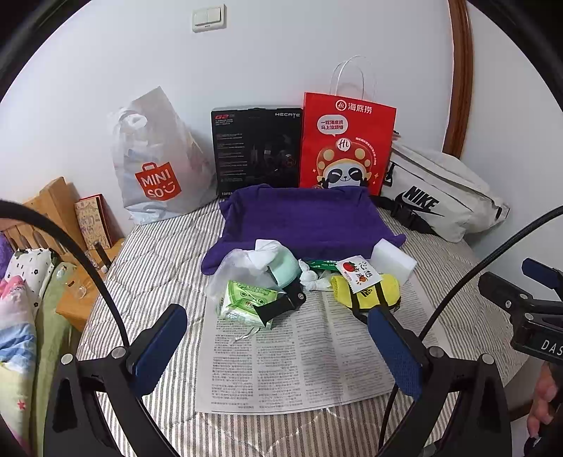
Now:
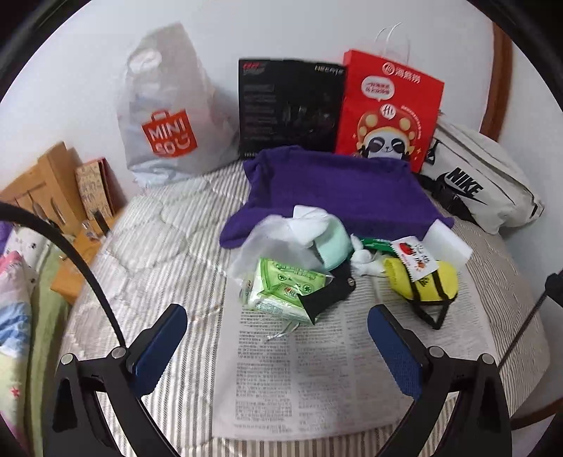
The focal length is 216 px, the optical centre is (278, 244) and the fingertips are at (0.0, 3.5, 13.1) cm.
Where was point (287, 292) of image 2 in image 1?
[248, 304]
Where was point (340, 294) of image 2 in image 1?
[289, 305]
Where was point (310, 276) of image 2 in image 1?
[264, 293]
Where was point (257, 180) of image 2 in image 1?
[230, 217]
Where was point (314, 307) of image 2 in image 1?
[266, 315]
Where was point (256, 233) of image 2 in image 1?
[225, 263]
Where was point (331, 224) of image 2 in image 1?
[280, 253]
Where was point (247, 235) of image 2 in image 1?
[219, 264]
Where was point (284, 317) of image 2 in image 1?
[248, 324]
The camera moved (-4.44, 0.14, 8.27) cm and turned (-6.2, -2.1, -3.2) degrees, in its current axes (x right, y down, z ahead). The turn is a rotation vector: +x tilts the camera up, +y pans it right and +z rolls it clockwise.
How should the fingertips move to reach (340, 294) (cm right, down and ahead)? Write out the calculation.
Same point in image 1: (289, 305)
Lens distortion: small
Without the rotation = (289, 305) rotated by (6.2, 2.1, 3.2) degrees = (294, 281)
Disparity in x = 294 - 340 = -46 px
Pixels from centre = 294 - 278 = 16 px
Depth = (focal length * move right - pixels from centre * move ahead) / disparity = (216 * (-4.44) - 16 * 8.27) / (-46) = (-959.04 - 132.32) / (-46) = -1091.36 / (-46) = 23.7 cm
Right of the camera: about 7.2 cm
Down from the camera: about 5.8 cm
From the fingertips = (right, down, depth) - fingertips = (7.2, 5.8, 23.7) - (0.0, 3.5, 13.1) = (7.2, 2.3, 10.6) cm
Between the fingers? no
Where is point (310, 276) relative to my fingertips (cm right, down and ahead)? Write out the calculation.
Same point in image 1: (264, 293)
Lens distortion: small
Without the rotation = (264, 293) rotated by (6.2, 2.1, 3.2) degrees = (270, 268)
Disparity in x = 270 - 310 = -40 px
Pixels from centre = 270 - 278 = -8 px
Depth = (focal length * move right - pixels from centre * move ahead) / disparity = (216 * (-4.44) - (-8) * 8.27) / (-40) = (-959.04 - (-66.16)) / (-40) = -892.88 / (-40) = 22.3 cm
Right of the camera = (x - centre x) * depth / focal length = (310 - 278) * 22.3 / 216 = 3.3 cm
Down from the camera = (y - centre y) * depth / focal length = (276 - 244) * 22.3 / 216 = 3.3 cm
From the fingertips = (right, down, depth) - fingertips = (3.3, 3.3, 22.3) - (0.0, 3.5, 13.1) = (3.3, -0.2, 9.2) cm
Between the fingers? no
